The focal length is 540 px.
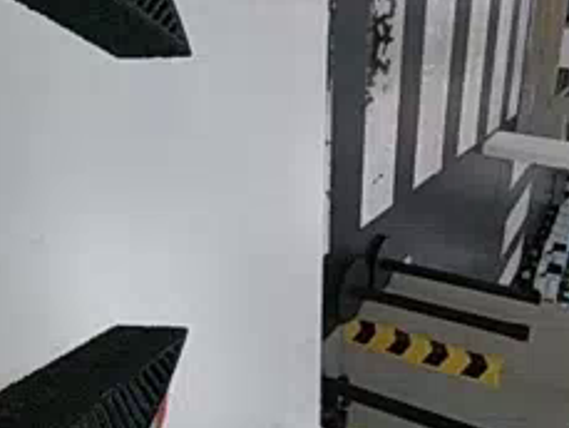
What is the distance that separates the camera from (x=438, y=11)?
120.68 inches

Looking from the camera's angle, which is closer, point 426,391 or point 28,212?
point 28,212

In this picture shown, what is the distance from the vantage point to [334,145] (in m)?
2.287

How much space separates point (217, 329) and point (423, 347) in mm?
2170

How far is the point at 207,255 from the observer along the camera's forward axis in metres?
0.533

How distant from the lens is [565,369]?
236.6 centimetres

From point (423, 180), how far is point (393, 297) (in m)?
1.133

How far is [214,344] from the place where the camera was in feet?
1.874

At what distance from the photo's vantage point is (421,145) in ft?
10.591

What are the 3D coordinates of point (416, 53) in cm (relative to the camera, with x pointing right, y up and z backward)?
(73.1, 89.4, -289.2)

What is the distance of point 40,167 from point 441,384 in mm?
2474

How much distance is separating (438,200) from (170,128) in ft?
11.542

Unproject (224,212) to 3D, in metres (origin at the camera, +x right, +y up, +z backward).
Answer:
(-0.055, 0.002, -0.544)

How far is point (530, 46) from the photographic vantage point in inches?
226.77

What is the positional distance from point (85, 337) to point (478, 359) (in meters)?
2.307

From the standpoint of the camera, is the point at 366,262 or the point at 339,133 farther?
the point at 366,262

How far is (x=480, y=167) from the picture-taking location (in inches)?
188.90

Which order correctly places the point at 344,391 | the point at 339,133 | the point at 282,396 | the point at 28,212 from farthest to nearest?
the point at 339,133 → the point at 344,391 → the point at 282,396 → the point at 28,212

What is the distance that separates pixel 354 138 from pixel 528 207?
6.966 meters

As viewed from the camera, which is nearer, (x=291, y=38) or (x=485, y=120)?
(x=291, y=38)

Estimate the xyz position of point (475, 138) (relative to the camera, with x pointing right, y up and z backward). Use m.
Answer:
(1.628, 0.647, -4.385)

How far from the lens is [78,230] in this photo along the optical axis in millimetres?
410

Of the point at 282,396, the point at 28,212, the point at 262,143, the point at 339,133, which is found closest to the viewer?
the point at 28,212
